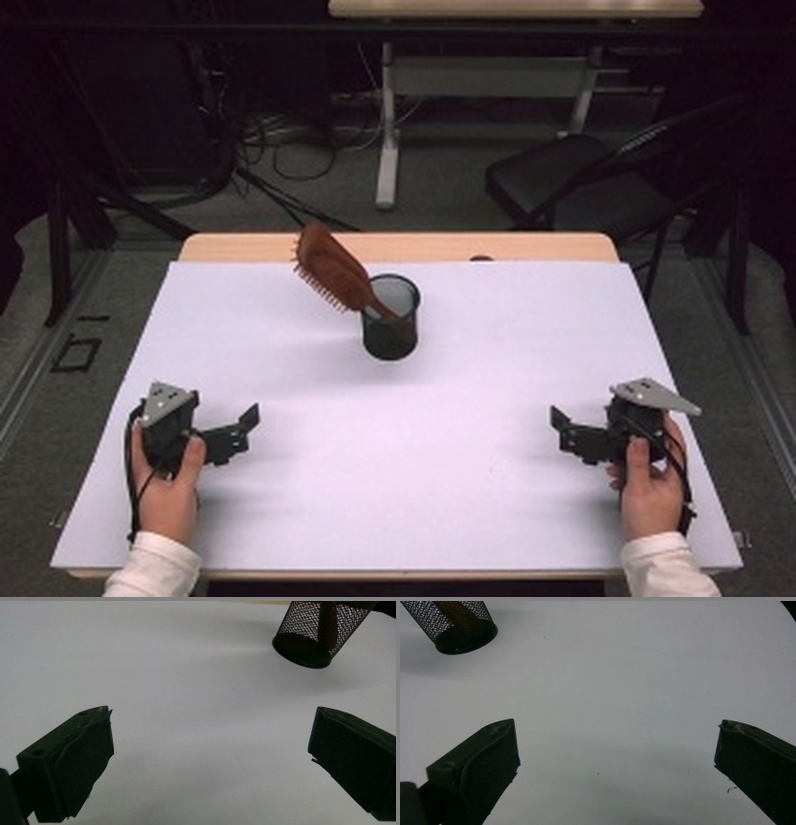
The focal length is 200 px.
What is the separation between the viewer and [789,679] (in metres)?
0.18

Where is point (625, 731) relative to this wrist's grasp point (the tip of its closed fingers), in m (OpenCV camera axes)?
(0.014, 0.009, 0.051)

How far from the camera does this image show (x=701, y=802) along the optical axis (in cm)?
12.6

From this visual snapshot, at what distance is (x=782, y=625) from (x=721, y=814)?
0.25 m

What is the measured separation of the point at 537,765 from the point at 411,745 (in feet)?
0.38

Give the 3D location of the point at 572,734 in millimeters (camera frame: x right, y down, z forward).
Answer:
(-21, 18, 166)

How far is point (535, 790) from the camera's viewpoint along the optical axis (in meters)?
0.14

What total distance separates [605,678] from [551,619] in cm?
16.1

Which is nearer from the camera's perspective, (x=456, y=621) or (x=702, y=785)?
(x=702, y=785)

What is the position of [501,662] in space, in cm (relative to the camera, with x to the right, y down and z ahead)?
(-11.4, -6.0, 24.0)

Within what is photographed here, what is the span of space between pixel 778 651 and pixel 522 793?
0.914 ft

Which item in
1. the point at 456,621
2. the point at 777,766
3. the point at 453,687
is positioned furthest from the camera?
the point at 456,621

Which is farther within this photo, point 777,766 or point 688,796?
point 688,796

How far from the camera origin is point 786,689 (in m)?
0.18

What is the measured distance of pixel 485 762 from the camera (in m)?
0.06

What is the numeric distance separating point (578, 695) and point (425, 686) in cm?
17.6

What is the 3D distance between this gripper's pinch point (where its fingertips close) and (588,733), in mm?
57

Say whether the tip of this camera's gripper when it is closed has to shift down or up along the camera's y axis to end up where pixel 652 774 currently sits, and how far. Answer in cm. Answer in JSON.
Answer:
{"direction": "down", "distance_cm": 3.6}

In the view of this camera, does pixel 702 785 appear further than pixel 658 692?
No

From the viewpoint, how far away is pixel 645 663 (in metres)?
0.22

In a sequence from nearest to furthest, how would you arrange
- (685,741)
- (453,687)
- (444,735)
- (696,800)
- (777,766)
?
(777,766), (696,800), (685,741), (444,735), (453,687)

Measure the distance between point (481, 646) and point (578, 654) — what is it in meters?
0.14

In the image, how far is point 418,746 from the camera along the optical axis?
0.17 meters

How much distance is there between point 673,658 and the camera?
0.22 m

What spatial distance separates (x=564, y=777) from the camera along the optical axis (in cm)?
14.3

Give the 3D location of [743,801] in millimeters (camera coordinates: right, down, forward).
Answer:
(90, 54, 124)

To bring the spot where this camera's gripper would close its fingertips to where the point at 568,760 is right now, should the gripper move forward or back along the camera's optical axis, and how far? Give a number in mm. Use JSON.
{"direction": "forward", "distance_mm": 38}
